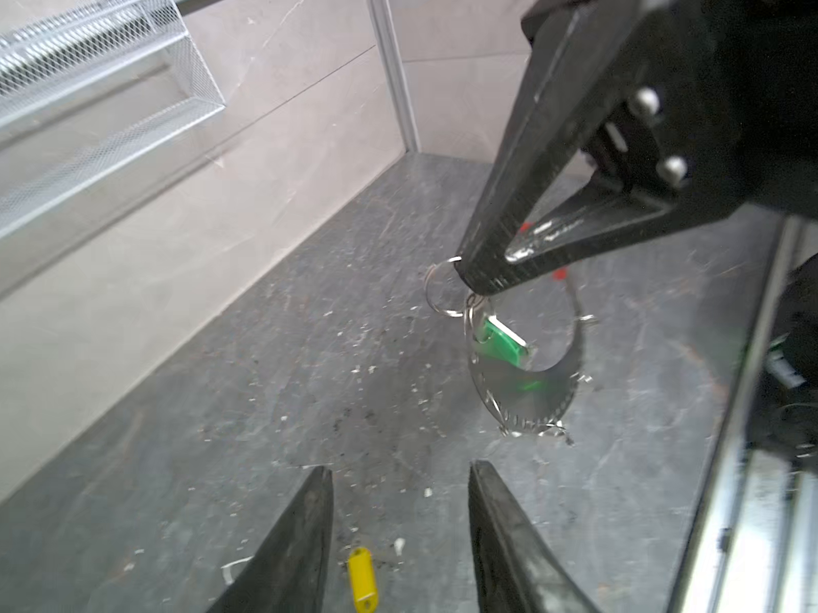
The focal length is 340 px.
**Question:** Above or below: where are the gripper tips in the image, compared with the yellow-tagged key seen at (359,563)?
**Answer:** Above

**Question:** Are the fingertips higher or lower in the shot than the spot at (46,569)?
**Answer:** Higher

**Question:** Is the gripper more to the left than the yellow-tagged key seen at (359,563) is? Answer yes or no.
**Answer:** No

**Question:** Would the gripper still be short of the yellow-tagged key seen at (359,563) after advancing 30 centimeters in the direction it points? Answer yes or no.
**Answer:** No

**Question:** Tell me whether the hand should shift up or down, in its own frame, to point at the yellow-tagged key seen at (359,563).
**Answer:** Down

